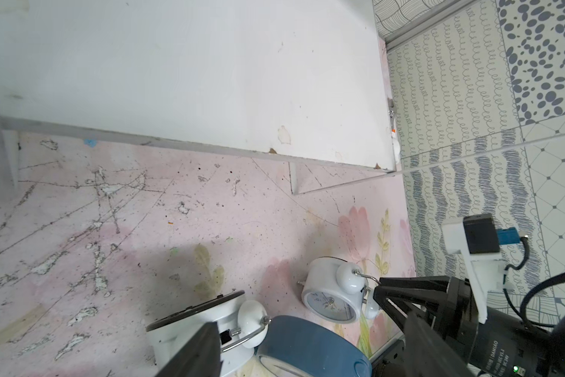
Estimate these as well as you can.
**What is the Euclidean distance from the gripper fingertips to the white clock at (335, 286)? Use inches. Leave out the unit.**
9.0

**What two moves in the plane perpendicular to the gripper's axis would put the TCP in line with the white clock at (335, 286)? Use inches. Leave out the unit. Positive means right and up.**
[1.0, -6.0]

